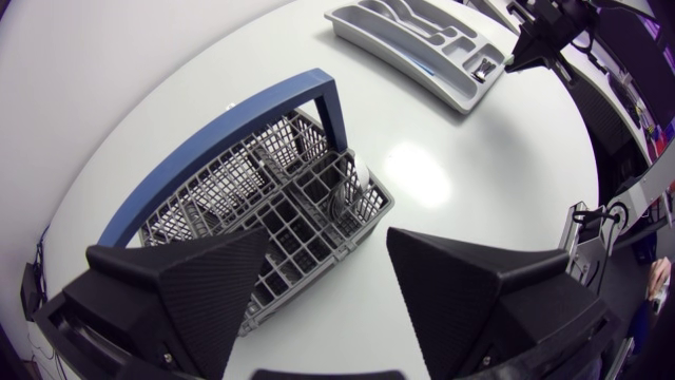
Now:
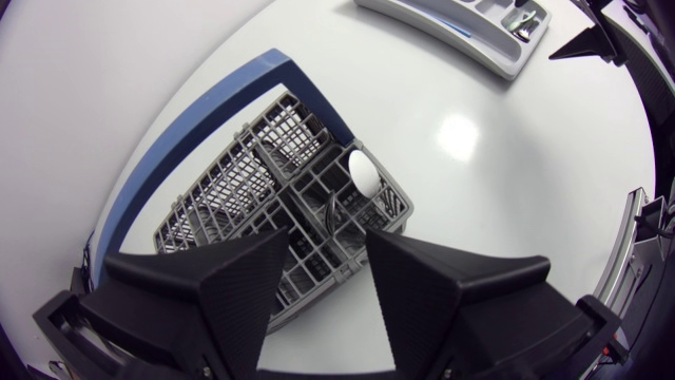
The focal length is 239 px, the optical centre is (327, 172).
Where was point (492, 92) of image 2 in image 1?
[448, 124]
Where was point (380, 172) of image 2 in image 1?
[370, 175]
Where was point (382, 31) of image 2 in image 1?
[357, 62]
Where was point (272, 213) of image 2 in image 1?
[276, 205]
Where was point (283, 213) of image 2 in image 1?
[285, 206]
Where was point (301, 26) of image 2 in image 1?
[282, 47]
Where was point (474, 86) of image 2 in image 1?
[433, 117]
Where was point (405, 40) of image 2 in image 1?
[377, 73]
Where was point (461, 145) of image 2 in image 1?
[420, 165]
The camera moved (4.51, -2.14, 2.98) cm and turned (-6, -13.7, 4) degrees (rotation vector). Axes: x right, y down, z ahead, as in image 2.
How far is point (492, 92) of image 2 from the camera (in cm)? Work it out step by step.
Same point in image 1: (448, 124)
Lens distortion: too large to triangulate
Depth: about 26.2 cm
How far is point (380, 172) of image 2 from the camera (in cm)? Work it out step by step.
Same point in image 1: (370, 175)
Lens distortion: small
Without the rotation = (370, 175) rotated by (6, 13.7, -4) degrees = (433, 144)
Disparity in x = 433 - 380 = 53 px
Pixels from centre = 433 - 327 = 106 px
Depth = (focal length * move right - pixels from centre * move ahead) / disparity = (239 * 4.51 - 106 * 2.98) / 53 = (1077.89 - 315.88) / 53 = 762.01 / 53 = 14.4 cm
